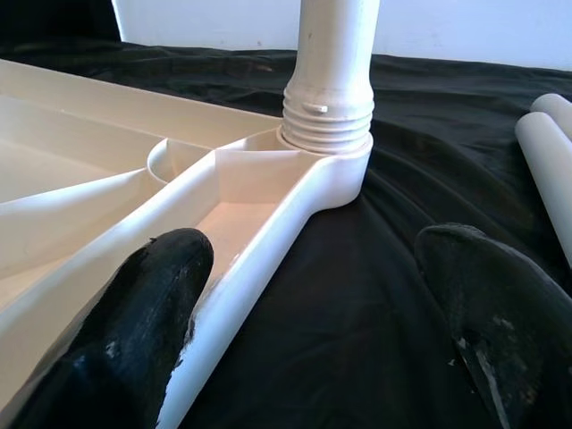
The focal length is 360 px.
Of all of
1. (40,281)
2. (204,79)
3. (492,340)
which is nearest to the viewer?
(492,340)

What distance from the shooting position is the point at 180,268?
3.00 inches

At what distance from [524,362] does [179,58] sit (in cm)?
42.1

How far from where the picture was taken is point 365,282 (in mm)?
148

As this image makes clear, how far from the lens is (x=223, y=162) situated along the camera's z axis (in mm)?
169

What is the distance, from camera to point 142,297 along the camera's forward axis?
6.4 cm

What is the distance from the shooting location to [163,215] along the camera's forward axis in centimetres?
14.1

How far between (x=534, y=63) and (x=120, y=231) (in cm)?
51.8

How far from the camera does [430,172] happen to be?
0.751ft

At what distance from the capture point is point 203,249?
3.60 inches

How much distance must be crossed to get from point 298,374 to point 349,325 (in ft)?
0.087

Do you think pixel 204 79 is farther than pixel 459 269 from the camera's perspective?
Yes

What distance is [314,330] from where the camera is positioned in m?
0.129

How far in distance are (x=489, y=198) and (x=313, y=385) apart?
157 mm

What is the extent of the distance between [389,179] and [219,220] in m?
0.111

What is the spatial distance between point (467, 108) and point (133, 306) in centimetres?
35.2

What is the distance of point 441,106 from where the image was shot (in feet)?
1.096

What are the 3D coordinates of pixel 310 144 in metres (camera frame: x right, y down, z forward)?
(0.011, -0.032, 0.174)

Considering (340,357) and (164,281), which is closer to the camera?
(164,281)

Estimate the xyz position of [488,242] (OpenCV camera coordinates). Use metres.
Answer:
(0.041, 0.007, 0.074)

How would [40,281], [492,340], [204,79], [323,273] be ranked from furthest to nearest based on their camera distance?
[204,79], [323,273], [40,281], [492,340]

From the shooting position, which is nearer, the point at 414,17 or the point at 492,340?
the point at 492,340

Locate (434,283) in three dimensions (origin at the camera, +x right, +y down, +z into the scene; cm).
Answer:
(3.8, 1.9, 9.3)
